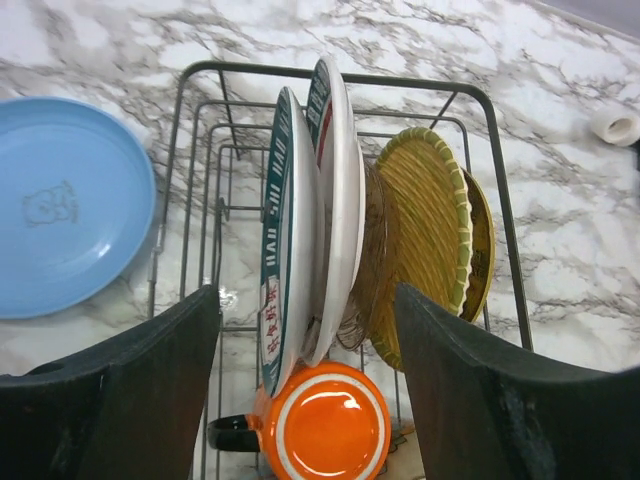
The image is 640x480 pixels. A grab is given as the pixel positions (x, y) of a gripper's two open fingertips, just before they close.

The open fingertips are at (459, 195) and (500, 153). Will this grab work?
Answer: Yes

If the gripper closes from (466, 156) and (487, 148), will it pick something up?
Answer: Yes

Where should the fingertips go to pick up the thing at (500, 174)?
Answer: [[471, 189], [495, 191]]

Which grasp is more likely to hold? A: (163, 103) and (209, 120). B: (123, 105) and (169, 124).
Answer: A

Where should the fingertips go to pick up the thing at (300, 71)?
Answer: [[162, 127], [202, 156]]

